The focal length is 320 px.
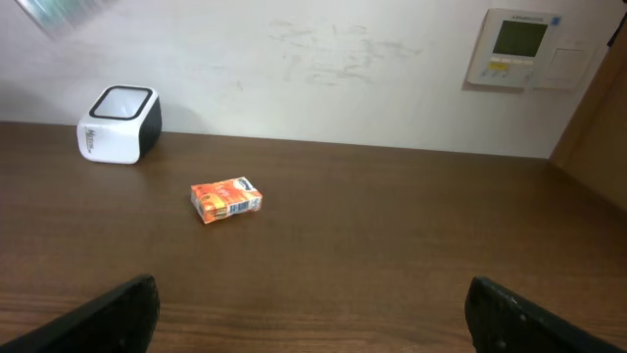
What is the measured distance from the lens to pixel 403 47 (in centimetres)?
57.5

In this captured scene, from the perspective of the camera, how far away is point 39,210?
373mm

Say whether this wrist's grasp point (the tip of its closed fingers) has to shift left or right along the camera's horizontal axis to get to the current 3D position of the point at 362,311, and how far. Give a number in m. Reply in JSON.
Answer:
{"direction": "right", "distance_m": 0.049}

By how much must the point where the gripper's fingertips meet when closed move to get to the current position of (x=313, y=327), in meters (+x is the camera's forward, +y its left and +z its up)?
(0.180, -0.003, -0.098)

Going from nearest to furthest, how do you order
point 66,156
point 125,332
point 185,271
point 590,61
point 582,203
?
1. point 125,332
2. point 185,271
3. point 66,156
4. point 582,203
5. point 590,61

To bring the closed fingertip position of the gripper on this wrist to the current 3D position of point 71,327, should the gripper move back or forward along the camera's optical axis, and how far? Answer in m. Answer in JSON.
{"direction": "back", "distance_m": 0.032}

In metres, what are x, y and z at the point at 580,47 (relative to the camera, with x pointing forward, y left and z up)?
(0.597, -0.511, 0.242)

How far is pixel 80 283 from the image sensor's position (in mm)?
289

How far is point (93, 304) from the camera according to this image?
0.072 m

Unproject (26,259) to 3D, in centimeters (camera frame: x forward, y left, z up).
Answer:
(30.8, 27.8, -8.2)

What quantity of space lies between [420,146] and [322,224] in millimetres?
365

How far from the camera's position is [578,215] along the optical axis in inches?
19.56

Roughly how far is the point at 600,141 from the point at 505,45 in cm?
27.0

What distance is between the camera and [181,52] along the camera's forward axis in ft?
1.813

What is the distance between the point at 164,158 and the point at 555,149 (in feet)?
2.641

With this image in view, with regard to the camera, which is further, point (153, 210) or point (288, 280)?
point (153, 210)

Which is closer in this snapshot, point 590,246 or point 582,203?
point 590,246

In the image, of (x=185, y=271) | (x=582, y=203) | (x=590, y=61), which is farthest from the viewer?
(x=590, y=61)

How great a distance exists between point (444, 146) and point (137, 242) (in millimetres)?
595

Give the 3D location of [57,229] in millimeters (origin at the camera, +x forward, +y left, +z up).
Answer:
(348, 280, -60)

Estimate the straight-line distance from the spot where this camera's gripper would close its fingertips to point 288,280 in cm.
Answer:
23.6

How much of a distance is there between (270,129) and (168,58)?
22.0 centimetres

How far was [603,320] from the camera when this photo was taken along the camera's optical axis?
12.40 inches

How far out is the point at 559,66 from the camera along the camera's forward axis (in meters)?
0.612

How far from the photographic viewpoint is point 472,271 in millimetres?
358

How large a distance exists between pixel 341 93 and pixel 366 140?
0.114 m
